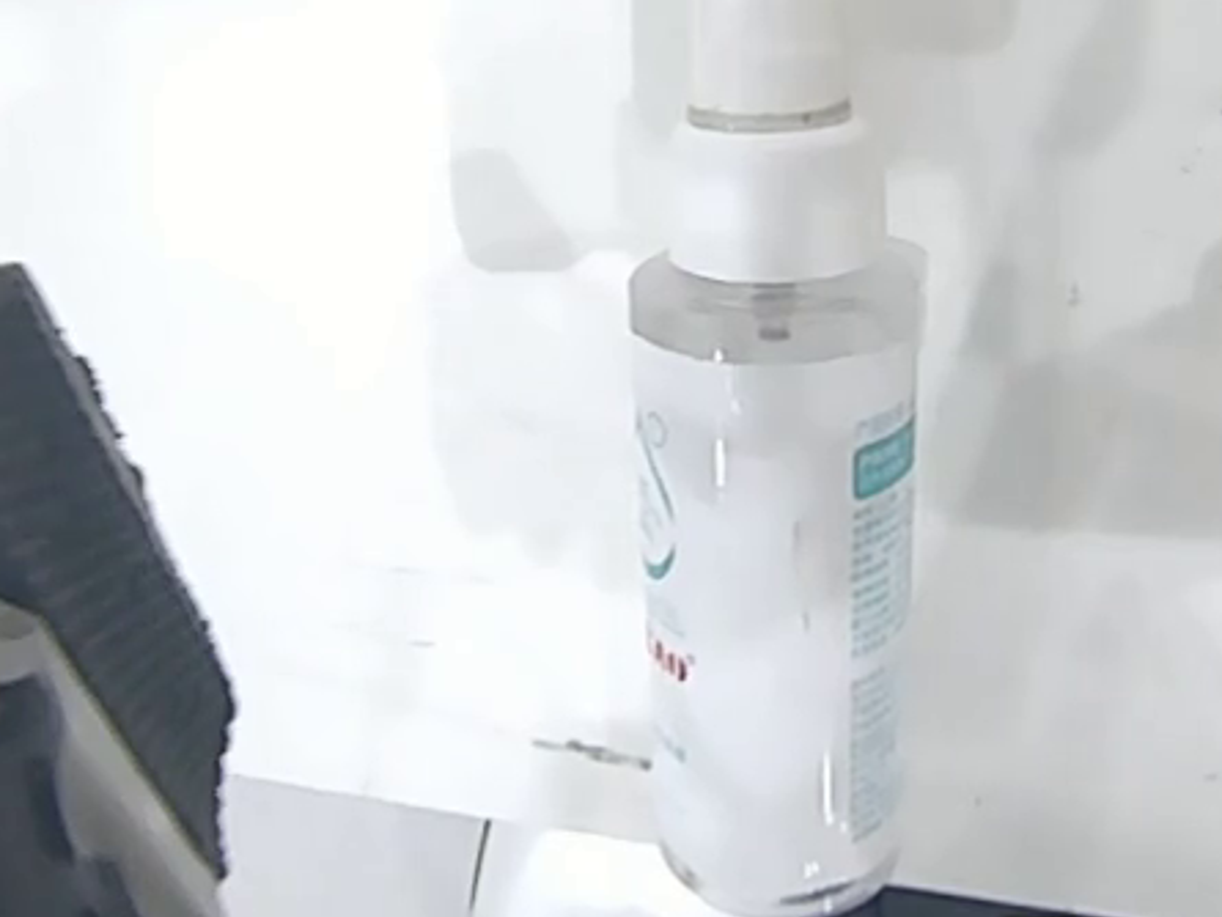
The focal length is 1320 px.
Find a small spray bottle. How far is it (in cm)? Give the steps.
Location: (786, 306)
Endpoints: (638, 402), (913, 402)
Apparent size = 913 - 638 = 275 px
Physical size: about 3.6 cm
Depth = focal length * physical size / apparent size = 1320 * 3.6 / 275 = 17.3 cm
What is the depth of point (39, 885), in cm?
7.3
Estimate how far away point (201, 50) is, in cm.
18.5
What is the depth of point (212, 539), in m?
0.212
